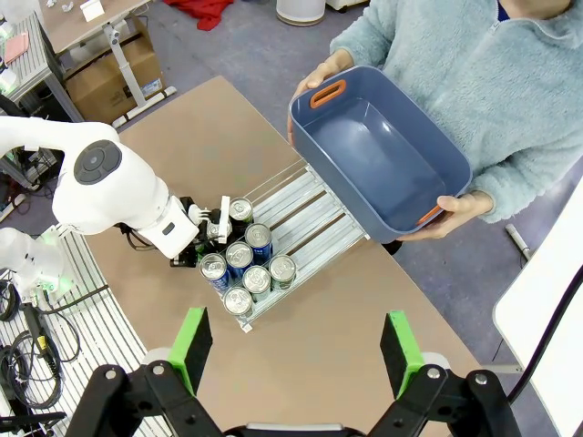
The spot at pixel (x=171, y=219) or the dispenser at (x=310, y=213): which one is nearer the camera?
A. the dispenser at (x=310, y=213)
B. the spot at pixel (x=171, y=219)
Answer: B
Judging from the image, how far is the spot at pixel (x=171, y=219) from the dispenser at (x=310, y=213)?
A. 0.40m
B. 0.16m
C. 0.25m
D. 0.62m
Answer: A
Is the spot at pixel (x=26, y=74) less than 2m out from the lens?
A. Yes
B. No
Answer: A
Tell me the distance from the camera to the spot at pixel (x=169, y=32).
A. 0.51m
B. 2.24m
C. 1.07m
Answer: B
What depth does the camera see the spot at pixel (x=130, y=80) at?
A. 4.25m
B. 1.66m
C. 2.66m
D. 1.03m
Answer: B
